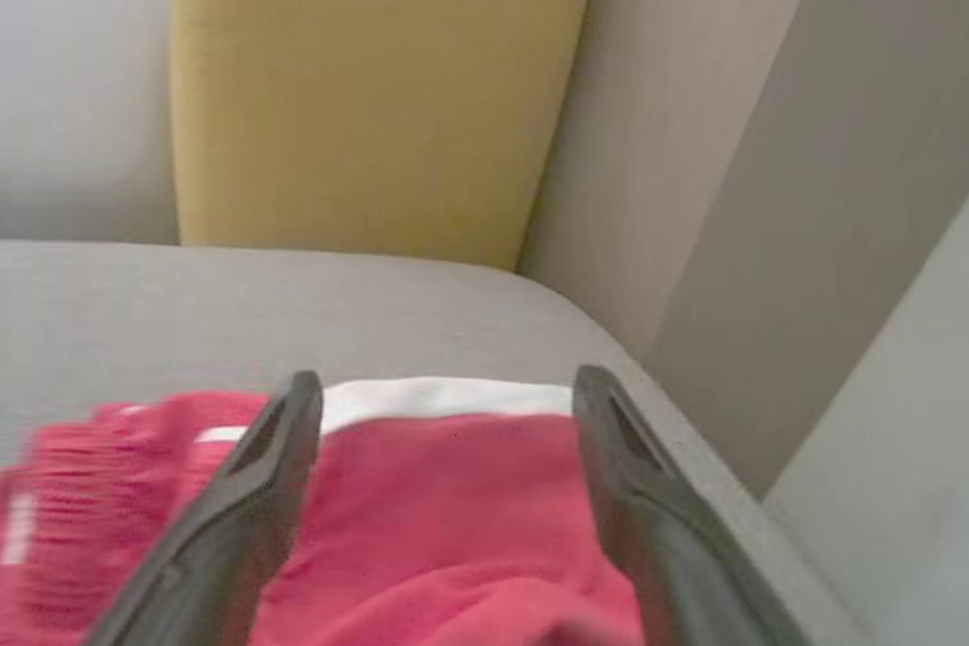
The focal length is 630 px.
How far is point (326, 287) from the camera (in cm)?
38.7
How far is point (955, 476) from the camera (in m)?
0.479
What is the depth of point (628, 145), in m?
0.478
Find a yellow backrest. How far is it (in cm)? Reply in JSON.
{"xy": [374, 37], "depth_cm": 44.0}
